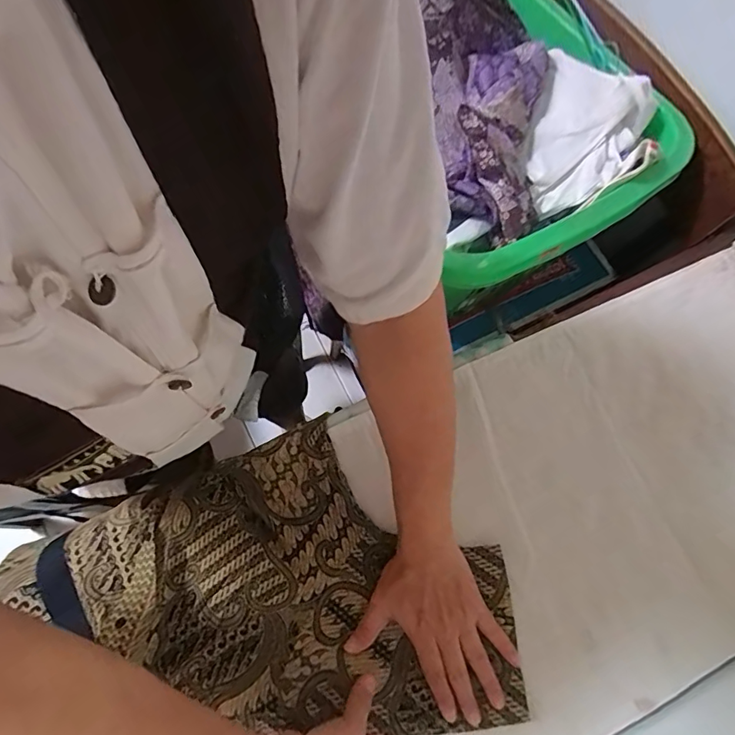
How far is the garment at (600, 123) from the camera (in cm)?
56.9
